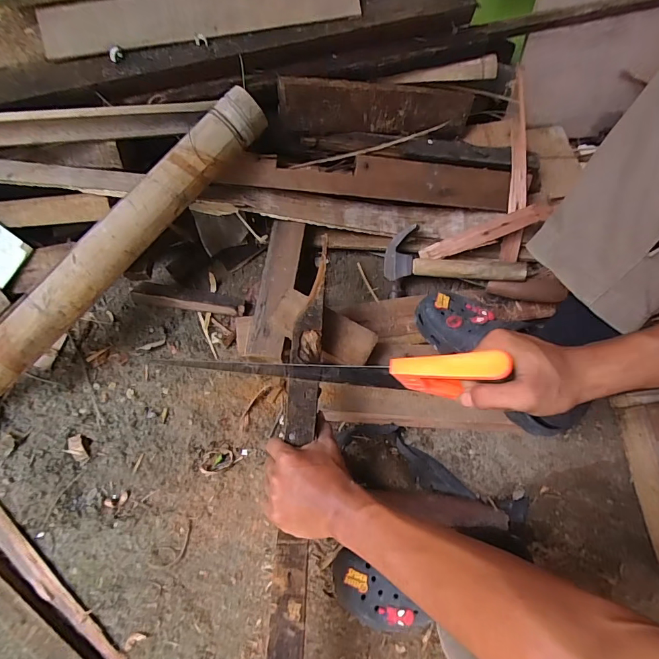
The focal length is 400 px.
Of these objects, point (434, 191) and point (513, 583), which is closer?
point (513, 583)

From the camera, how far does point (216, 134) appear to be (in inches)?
21.48

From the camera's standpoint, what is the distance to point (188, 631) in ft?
1.73

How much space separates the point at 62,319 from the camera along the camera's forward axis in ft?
1.79

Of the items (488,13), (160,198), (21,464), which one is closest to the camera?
(160,198)

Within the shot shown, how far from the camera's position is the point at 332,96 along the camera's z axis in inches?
22.89

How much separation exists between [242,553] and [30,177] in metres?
0.60

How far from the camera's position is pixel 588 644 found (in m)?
0.21

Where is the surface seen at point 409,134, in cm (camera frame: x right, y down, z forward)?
(12.9, -31.3, 64.5)

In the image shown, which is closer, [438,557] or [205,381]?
[438,557]

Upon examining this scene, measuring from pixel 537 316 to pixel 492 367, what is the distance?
1.274 feet

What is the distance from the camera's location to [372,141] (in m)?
0.64

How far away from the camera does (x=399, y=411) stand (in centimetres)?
59.8

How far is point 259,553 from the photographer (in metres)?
0.56

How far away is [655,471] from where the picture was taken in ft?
1.82

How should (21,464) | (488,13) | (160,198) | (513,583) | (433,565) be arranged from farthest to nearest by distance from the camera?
1. (488,13)
2. (21,464)
3. (160,198)
4. (433,565)
5. (513,583)

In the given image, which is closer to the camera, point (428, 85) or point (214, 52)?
point (214, 52)

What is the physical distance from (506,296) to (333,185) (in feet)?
1.07

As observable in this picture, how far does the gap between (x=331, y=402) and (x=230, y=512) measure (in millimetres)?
214

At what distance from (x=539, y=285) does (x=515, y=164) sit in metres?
0.21

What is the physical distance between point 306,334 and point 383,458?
245mm

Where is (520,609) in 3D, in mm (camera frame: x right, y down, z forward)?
(115, 167, 235)

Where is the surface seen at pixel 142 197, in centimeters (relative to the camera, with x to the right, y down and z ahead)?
(-24.7, -17.5, 53.9)
